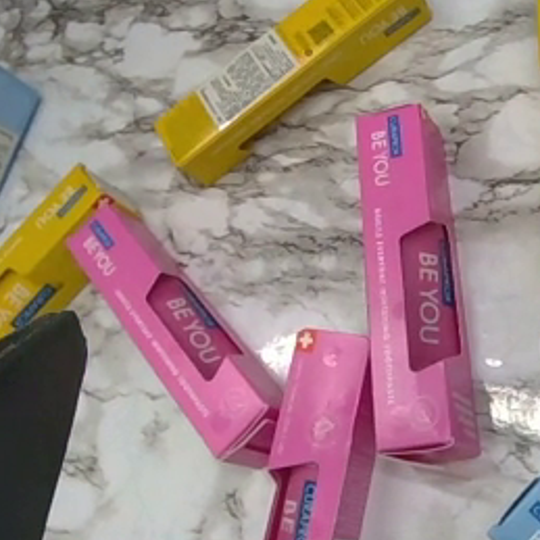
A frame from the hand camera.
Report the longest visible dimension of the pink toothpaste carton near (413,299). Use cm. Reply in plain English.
The longest measurement of the pink toothpaste carton near (413,299) is around 16.1 cm.
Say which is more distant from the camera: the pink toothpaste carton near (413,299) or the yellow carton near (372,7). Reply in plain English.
Of the pair the pink toothpaste carton near (413,299) and the yellow carton near (372,7), the one farther out is the yellow carton.
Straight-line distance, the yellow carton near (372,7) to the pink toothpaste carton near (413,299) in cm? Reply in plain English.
The 3D distance between the yellow carton near (372,7) and the pink toothpaste carton near (413,299) comes to 15.8 cm.
